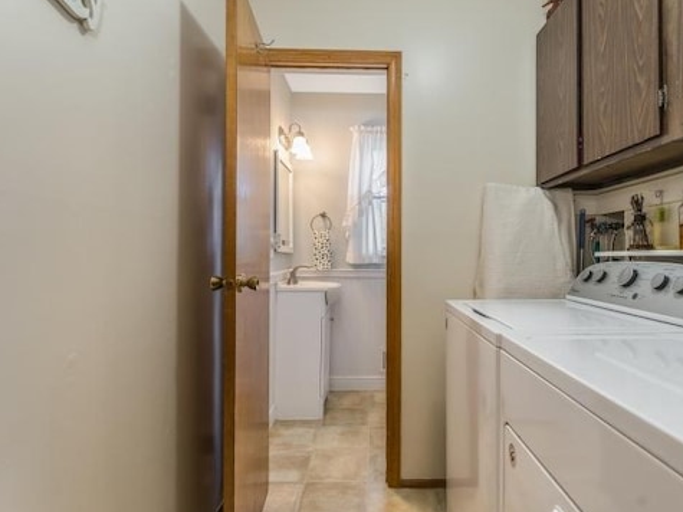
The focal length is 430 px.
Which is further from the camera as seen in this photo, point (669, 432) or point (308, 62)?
point (308, 62)

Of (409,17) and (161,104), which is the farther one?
(409,17)

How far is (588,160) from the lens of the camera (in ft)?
5.01

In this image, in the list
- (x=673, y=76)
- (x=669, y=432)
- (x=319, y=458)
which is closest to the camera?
(x=669, y=432)

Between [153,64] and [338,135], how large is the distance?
2.60 m

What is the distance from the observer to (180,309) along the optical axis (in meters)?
1.52

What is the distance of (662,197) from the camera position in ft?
4.89

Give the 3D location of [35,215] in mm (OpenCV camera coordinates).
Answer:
(-547, -74, 841)

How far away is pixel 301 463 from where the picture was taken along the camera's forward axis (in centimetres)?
234

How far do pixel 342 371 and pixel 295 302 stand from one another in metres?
0.99

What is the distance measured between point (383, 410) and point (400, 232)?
5.35 ft

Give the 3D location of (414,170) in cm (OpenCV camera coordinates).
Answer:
(36, -42, 207)

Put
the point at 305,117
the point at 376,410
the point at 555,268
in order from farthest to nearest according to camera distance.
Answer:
the point at 305,117 → the point at 376,410 → the point at 555,268

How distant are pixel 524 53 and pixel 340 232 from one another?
2.11m

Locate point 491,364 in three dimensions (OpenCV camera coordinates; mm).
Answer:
(397, 286, 1099)

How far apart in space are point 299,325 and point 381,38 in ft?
6.04

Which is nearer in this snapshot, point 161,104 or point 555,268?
point 161,104

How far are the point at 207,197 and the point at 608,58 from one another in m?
1.55

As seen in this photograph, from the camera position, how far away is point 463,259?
2.07 meters

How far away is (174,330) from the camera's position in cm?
147

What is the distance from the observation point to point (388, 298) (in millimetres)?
2089

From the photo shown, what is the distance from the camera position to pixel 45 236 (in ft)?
2.85

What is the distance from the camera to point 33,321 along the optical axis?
0.84 meters
